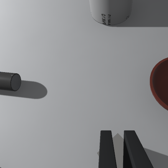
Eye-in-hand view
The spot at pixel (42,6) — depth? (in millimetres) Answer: That's 355 millimetres.
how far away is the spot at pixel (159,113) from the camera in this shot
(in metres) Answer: The camera is 0.223 metres from the spot at pixel (159,113).
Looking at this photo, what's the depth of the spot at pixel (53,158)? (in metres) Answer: Estimated at 0.217 metres.
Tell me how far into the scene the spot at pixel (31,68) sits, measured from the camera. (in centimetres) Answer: 28.6 centimetres or so.
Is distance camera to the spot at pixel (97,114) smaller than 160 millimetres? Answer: nope
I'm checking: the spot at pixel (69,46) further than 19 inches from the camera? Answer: nope
